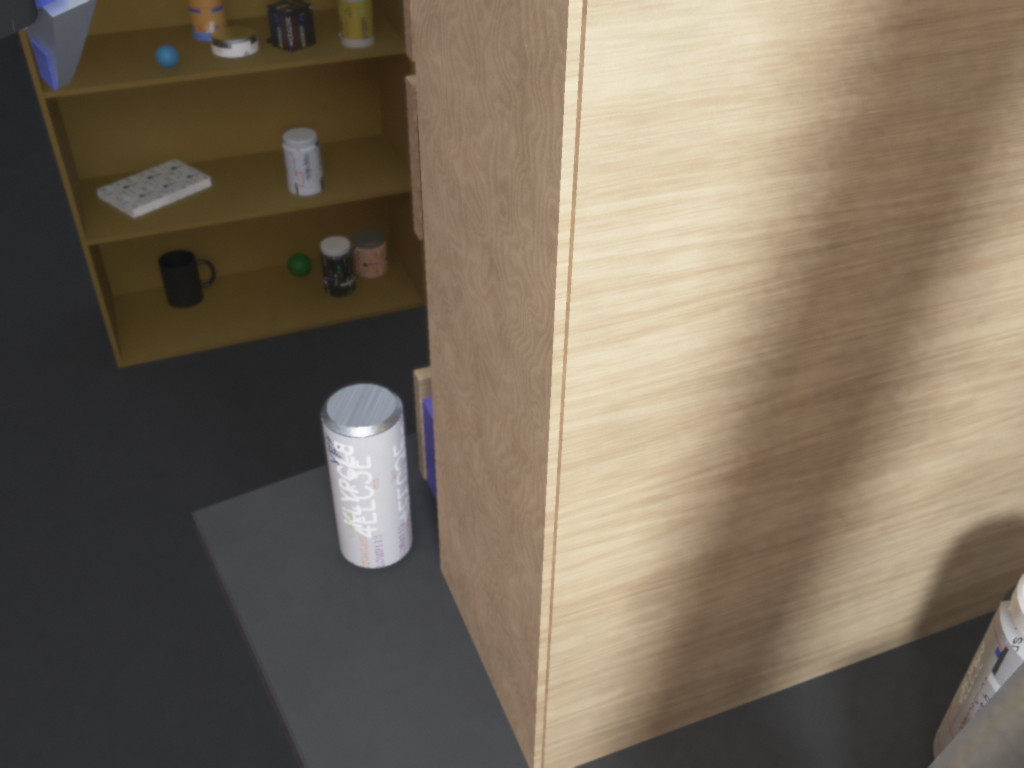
Report the depth value at the can at x=368, y=474. Answer: Roughly 652 mm from the viewpoint.
Distance between the can at x=368, y=474 and the surface at x=1001, y=532 please Answer: I get 405 mm.
Compute the depth of the surface at x=0, y=655 in camera coordinates. Answer: The depth is 1518 mm.
How far does the camera sit from the surface at x=681, y=242? Answer: Close to 381 mm.
Tell me how far into the scene the surface at x=1001, y=532 sits, measured from the camera. Answer: Looks like 625 mm.
